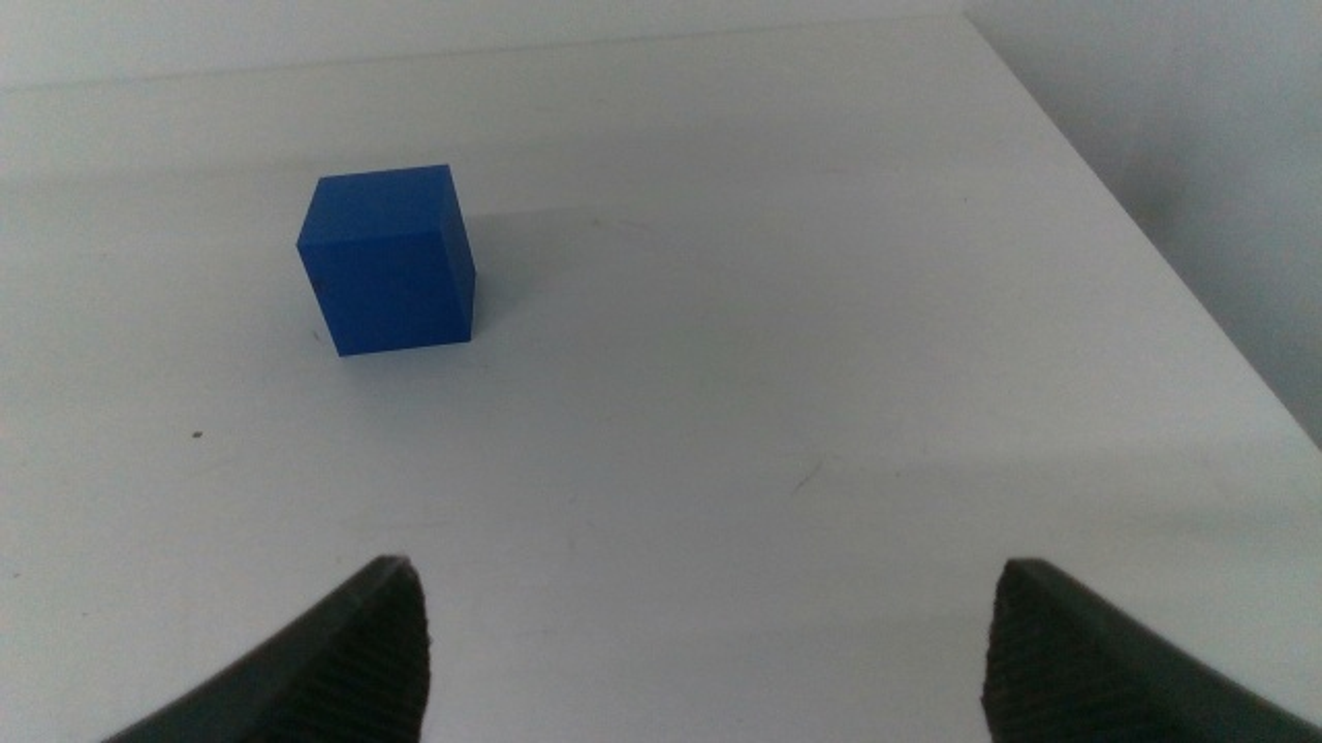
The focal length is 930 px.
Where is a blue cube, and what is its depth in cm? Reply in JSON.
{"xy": [387, 256], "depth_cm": 34.2}
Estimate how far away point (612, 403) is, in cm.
33.9
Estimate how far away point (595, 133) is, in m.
0.504
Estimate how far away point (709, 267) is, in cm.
40.1
